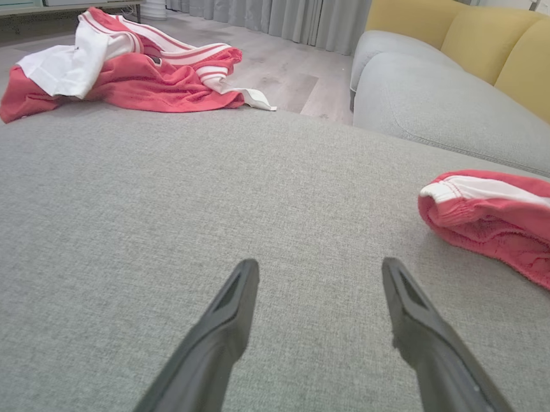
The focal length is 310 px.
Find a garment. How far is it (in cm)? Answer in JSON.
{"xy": [127, 67], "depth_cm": 32.4}
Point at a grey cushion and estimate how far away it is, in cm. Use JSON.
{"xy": [427, 104], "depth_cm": 72.0}
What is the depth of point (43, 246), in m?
0.175
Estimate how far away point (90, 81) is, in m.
0.308
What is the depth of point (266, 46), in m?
2.721
